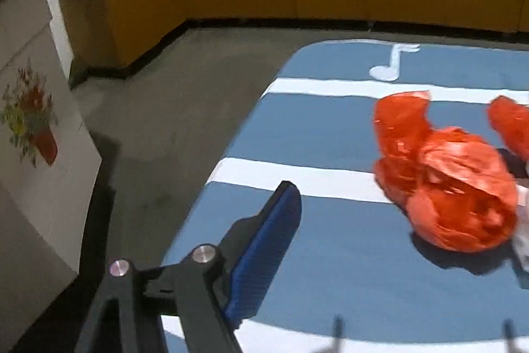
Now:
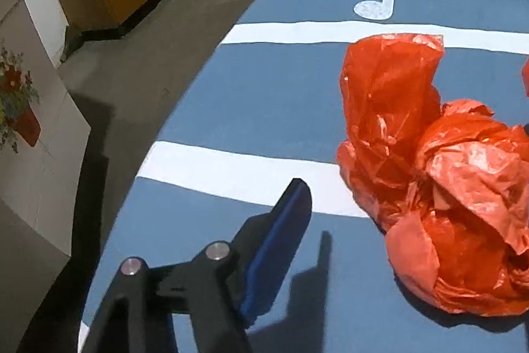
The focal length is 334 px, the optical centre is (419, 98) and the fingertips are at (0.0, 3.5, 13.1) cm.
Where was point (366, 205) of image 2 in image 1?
[394, 196]
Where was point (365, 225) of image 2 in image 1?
[390, 207]
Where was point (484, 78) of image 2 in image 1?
[462, 118]
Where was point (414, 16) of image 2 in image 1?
[415, 78]
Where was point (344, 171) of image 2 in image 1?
[379, 176]
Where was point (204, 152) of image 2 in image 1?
[269, 165]
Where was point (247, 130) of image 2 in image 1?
[301, 152]
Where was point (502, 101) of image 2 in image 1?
[475, 133]
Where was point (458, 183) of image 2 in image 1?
[443, 165]
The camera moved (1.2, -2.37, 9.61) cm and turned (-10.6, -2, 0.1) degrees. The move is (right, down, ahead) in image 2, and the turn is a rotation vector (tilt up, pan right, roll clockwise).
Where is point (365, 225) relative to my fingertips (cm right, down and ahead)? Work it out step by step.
In image 1: (390, 207)
Lens distortion: small
Corrected for the turn = (390, 207) rotated by (10.6, 2, -0.1) degrees = (403, 142)
Parallax in y = 142 − 225 = -83 px
Pixels from centre = 142 − 98 = 44 px
Depth = (focal length × move down − pixels from centre × move ahead) ÷ parallax = (334 × (-2.37) − 44 × 9.61) ÷ (-83) = (-791.58 − 422.84) ÷ (-83) = -1214.42 ÷ (-83) = 14.6 cm
Right of the camera ≈ -2.5 cm
Down from the camera ≈ 6.0 cm
Offset = (right, down, depth) − fingertips = (-2.5, 6.0, 14.6) − (0.0, 3.5, 13.1) = (-2.5, 2.5, 1.5) cm
If I closed now, would that point be between the fingertips? no
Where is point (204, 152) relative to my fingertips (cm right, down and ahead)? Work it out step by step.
In image 1: (269, 165)
Lens distortion: too large to triangulate
Estimated depth ≈ 16.5 cm
Right of the camera ≈ -12.7 cm
Down from the camera ≈ 3.2 cm
Offset = (right, down, depth) − fingertips = (-12.7, 3.2, 16.5) − (0.0, 3.5, 13.1) = (-12.7, -0.3, 3.4) cm
If I closed now, would that point be between the fingertips? no
